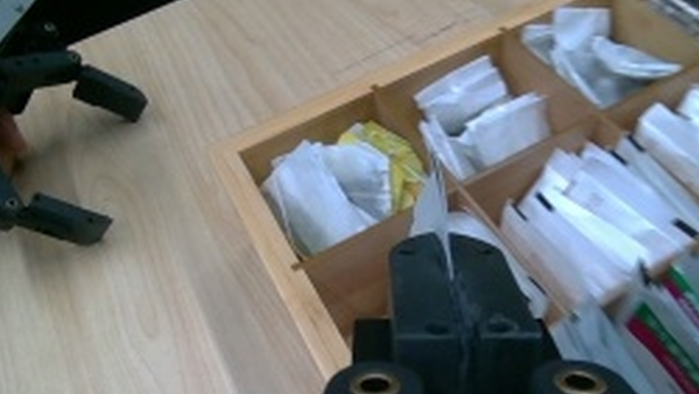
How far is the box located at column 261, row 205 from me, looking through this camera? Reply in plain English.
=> That's 0.246 m.
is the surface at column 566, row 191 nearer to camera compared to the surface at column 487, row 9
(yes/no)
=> Yes
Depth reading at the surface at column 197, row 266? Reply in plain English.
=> Close to 0.326 m.
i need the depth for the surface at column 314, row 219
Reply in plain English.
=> 0.251 m from the camera.
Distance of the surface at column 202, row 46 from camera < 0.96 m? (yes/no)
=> Yes
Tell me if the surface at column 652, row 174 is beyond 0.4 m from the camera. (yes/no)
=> No
